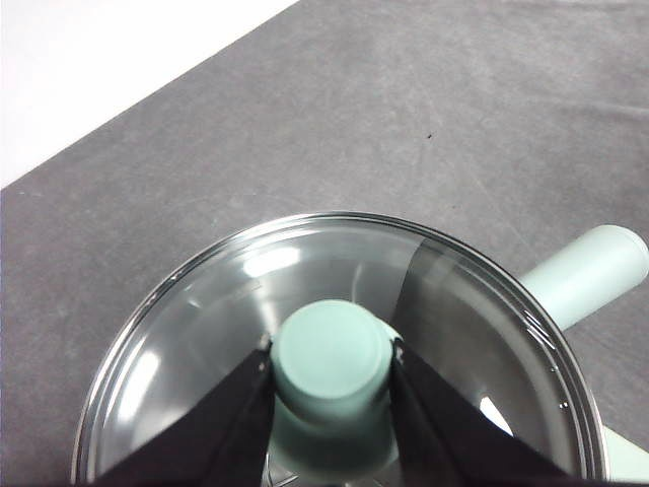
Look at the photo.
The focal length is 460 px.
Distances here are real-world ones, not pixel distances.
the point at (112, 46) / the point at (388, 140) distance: 28 centimeters
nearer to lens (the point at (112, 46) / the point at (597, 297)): the point at (597, 297)
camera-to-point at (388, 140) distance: 44 centimeters
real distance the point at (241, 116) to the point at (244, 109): 1 centimeter
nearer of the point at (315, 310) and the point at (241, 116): the point at (315, 310)
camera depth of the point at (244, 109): 48 centimeters
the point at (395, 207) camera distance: 39 centimeters
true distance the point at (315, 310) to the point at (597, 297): 15 centimeters
